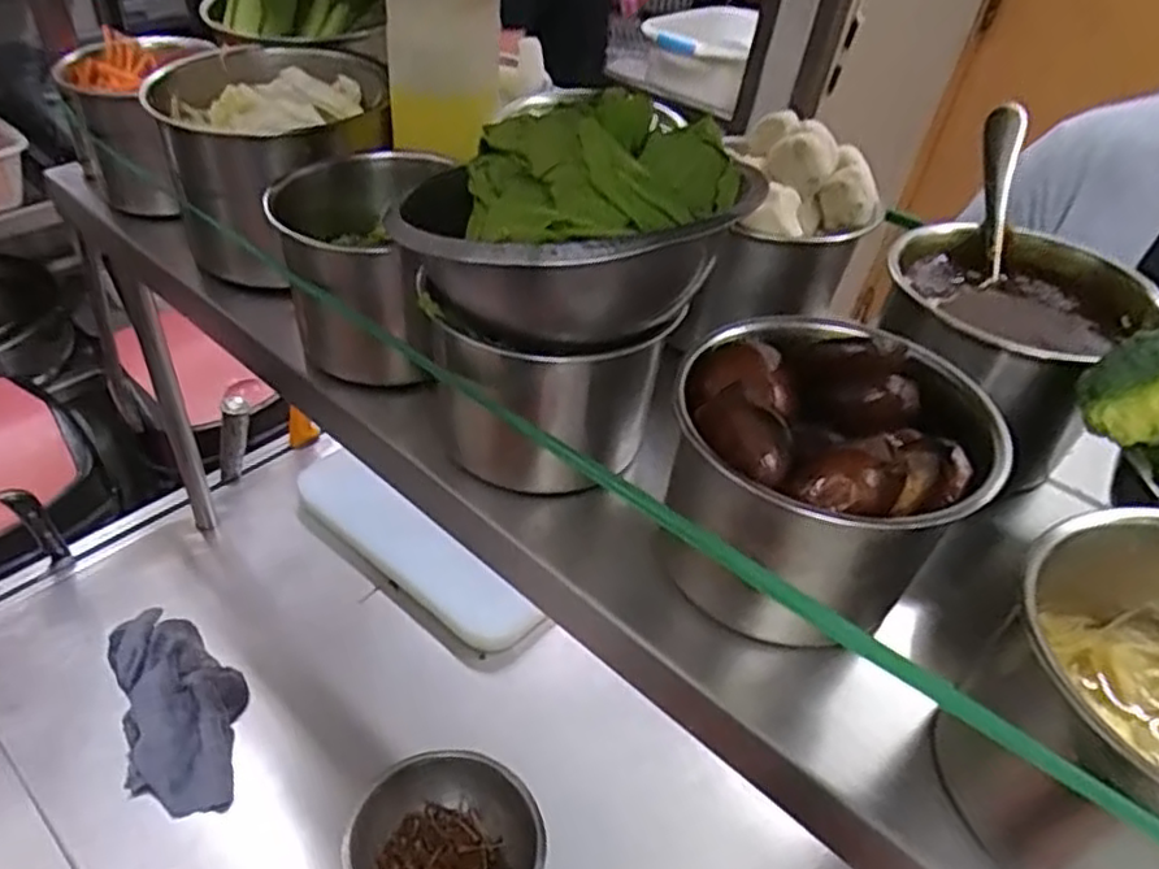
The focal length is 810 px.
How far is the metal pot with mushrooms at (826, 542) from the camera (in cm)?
34.2
